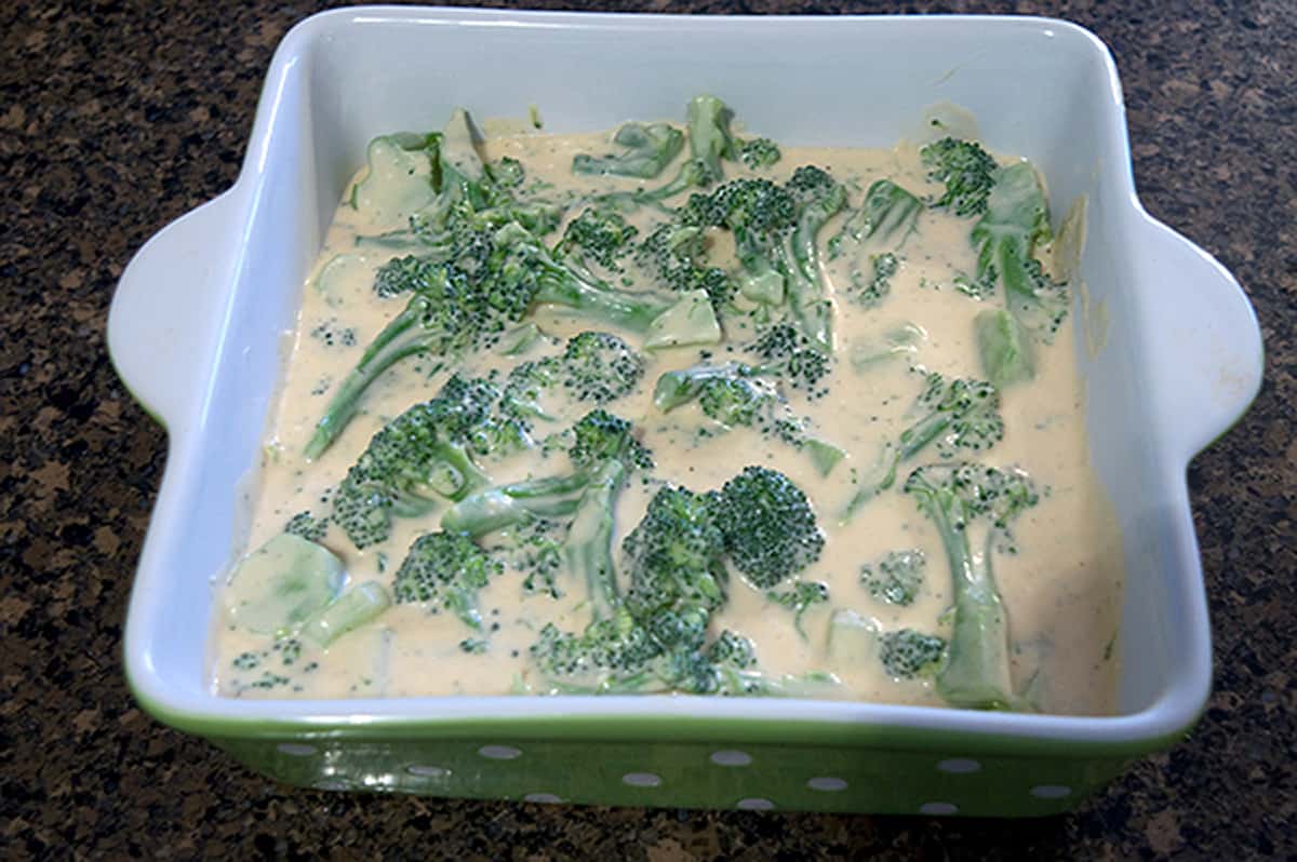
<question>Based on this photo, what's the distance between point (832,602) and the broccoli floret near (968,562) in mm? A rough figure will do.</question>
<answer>34 mm</answer>
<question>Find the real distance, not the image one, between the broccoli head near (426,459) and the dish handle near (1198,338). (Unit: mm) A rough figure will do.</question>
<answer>179 mm</answer>
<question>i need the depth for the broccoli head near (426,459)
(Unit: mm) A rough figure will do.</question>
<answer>502 mm</answer>
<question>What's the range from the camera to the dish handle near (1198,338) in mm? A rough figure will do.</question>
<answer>486 mm</answer>
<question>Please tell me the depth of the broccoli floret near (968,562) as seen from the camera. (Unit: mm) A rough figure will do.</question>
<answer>489 mm</answer>
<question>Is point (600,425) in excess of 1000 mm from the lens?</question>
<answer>no</answer>
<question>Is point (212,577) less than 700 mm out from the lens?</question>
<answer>yes</answer>
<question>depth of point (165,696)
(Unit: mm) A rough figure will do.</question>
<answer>430 mm</answer>
